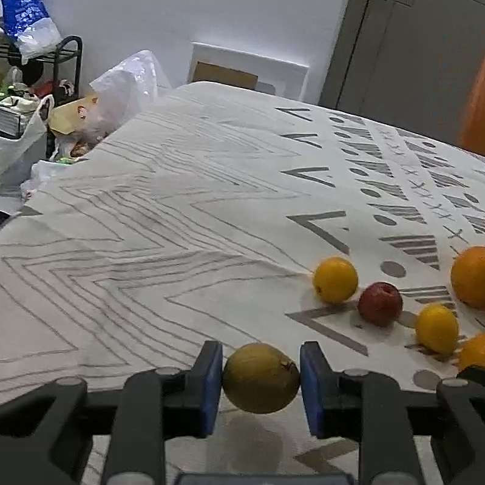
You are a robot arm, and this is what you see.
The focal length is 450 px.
Query: Supposing the image were spun a quarter turn four times, would the small olive-green round fruit at pixel (259, 372) lie to the left or right of the red apple at pixel (380, 304)?
Result: left
Query: If this photo were flipped left-to-right, would the red apple at pixel (380, 304) be to the left or right of the small olive-green round fruit at pixel (259, 372)?
Result: left
Query: For the slowest grab of the rack at pixel (70, 49), should the gripper parked at the right or left edge of the picture be used?
Result: right
